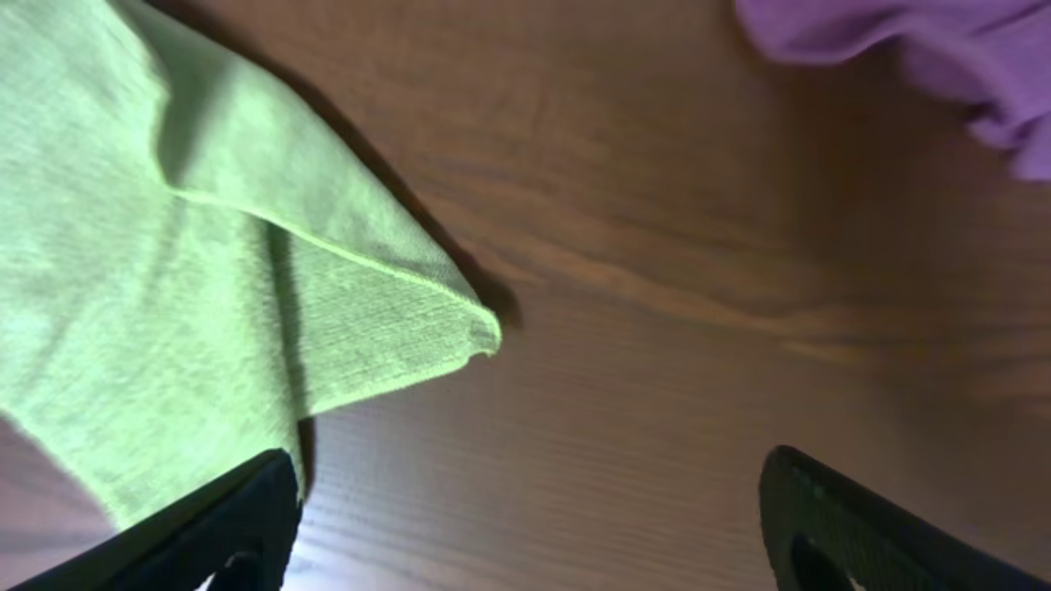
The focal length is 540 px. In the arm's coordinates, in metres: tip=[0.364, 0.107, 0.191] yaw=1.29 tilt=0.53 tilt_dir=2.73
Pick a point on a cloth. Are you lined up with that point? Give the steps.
Cloth: at (235, 296)
Where the gripper would land: (493, 390)
Error right in the picture ~ -0.134 m
Error up in the picture ~ 0.050 m
Picture right, in the arm's axes = (cos(yaw), sin(yaw)) = (cos(1.29), sin(1.29)) = (0.277, 0.961)
Picture up, in the arm's axes = (-sin(yaw), cos(yaw)) = (-0.961, 0.277)
Move = error right * picture right + error up * picture up = -0.134 * (0.277, 0.961) + 0.050 * (-0.961, 0.277) = (-0.085, -0.115) m
Goal = tip + move = (0.364, 0.107) + (-0.085, -0.115) = (0.279, -0.008) m
Length of the move = sqrt((-0.085)**2 + (-0.115)**2) = 0.143 m
Lined up (within 0.02 m)? 0.143 >= 0.02, so no
